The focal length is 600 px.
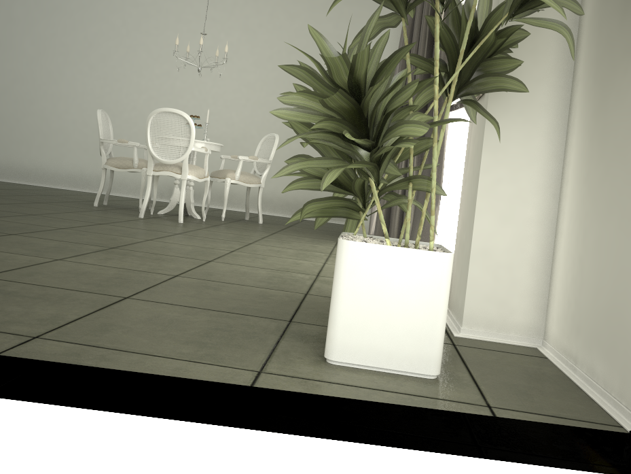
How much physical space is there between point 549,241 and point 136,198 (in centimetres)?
759

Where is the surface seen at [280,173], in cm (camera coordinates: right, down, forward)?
(-10, -18, 168)

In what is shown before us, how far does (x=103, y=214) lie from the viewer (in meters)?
5.58

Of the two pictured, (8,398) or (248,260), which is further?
(248,260)

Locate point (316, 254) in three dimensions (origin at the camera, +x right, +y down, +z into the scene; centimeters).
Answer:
(0, 13, 443)

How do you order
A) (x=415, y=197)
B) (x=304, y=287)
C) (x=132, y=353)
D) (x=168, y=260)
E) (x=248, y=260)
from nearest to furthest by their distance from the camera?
1. (x=132, y=353)
2. (x=415, y=197)
3. (x=304, y=287)
4. (x=168, y=260)
5. (x=248, y=260)

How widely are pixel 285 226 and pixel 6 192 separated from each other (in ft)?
10.8

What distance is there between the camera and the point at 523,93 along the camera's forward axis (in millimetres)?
2240

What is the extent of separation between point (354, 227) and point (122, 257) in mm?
1583

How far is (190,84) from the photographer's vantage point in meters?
8.79

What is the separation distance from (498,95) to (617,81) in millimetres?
504

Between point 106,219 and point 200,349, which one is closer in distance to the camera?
point 200,349

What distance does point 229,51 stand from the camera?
28.5ft

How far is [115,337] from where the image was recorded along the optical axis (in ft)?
5.70

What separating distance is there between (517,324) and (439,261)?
0.78 metres

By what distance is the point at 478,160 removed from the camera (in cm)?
233

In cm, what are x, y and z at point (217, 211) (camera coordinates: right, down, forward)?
(-132, -34, 806)

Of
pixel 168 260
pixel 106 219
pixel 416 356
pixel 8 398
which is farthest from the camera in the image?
pixel 106 219

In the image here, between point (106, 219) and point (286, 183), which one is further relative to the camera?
point (286, 183)

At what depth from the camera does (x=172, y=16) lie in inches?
344

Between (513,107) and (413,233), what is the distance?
715mm

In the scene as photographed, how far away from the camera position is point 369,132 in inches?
64.0

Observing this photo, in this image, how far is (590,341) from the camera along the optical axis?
6.07 feet
